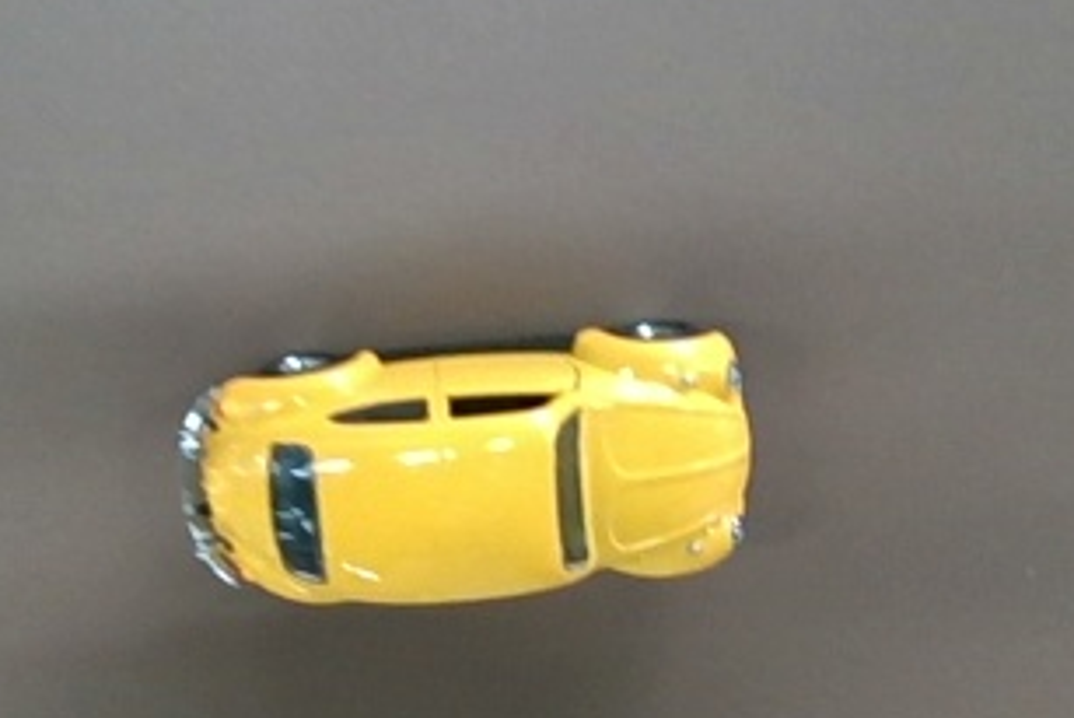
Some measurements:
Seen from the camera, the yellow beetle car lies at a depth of 238 mm.
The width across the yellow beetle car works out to 48 mm.
